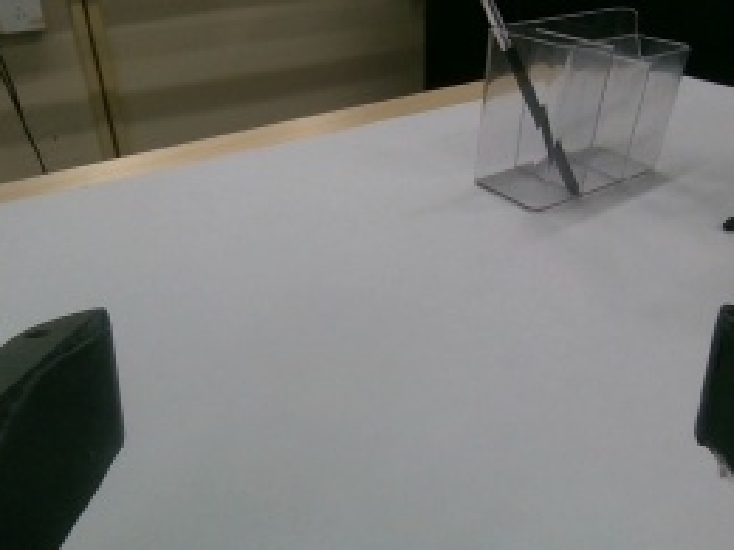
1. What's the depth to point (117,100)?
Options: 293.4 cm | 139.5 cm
139.5 cm
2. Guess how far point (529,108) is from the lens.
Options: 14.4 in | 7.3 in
14.4 in
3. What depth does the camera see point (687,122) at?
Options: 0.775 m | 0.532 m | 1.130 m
0.532 m
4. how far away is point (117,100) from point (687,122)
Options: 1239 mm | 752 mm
1239 mm
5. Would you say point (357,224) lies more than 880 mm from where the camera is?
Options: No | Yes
No
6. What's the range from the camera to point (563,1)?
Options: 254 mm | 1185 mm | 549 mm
1185 mm
